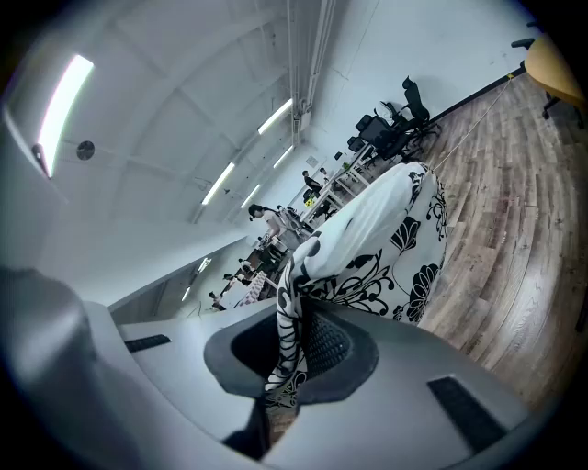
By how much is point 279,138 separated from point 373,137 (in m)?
4.19

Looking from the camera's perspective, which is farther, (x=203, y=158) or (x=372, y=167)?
(x=372, y=167)

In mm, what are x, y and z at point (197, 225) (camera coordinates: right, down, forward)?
(-3424, -185, 4275)

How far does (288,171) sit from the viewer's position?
5.63 meters

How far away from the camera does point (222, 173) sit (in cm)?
283.9

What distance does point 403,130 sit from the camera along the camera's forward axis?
169.9cm

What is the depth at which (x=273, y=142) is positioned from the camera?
16.184 ft

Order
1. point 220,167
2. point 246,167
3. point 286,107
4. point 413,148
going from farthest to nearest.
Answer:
point 246,167, point 220,167, point 286,107, point 413,148

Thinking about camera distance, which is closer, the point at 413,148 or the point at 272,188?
the point at 413,148

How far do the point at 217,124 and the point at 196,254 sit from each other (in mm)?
3338

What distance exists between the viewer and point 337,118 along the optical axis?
3.60m

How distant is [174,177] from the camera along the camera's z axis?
249.8 centimetres

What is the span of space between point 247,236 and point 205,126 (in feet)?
15.08

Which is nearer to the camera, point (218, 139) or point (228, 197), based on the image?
point (218, 139)

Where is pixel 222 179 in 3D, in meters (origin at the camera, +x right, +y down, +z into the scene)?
(-1.712, -1.211, 2.968)

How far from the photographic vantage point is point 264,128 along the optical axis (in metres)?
2.82

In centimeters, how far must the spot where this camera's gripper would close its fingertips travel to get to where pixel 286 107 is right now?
402.5

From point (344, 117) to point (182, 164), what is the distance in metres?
4.55

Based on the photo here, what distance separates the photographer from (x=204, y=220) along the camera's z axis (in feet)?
15.62

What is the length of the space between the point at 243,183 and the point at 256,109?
2997 millimetres

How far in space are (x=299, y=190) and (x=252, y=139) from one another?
8.903 ft

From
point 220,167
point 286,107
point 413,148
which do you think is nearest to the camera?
point 413,148

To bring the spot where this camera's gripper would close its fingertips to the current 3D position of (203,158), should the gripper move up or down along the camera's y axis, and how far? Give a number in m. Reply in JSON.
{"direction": "up", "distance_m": 1.872}

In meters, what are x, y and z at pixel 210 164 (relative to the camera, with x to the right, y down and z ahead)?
(-2.314, -1.810, 3.274)

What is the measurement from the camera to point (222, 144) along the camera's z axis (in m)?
3.10

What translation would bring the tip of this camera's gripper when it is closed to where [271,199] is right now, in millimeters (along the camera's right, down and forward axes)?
(-1015, -1387, 5738)

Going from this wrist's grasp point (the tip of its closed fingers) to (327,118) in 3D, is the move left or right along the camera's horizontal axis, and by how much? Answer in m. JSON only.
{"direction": "right", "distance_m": 1.088}
